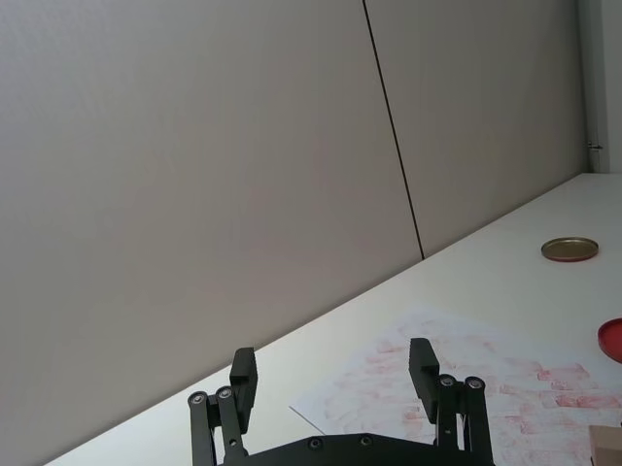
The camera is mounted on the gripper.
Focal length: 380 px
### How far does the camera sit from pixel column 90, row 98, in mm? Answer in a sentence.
In this image, the depth of pixel column 90, row 98 is roughly 408 millimeters.

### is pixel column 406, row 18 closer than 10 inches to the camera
no

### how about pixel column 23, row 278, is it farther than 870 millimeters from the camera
no

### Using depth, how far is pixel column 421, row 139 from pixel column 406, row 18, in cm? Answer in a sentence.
Taking depth into account, pixel column 421, row 139 and pixel column 406, row 18 are 18.1 centimeters apart.

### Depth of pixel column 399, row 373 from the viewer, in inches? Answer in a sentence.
The estimated depth of pixel column 399, row 373 from the camera is 16.4 inches.

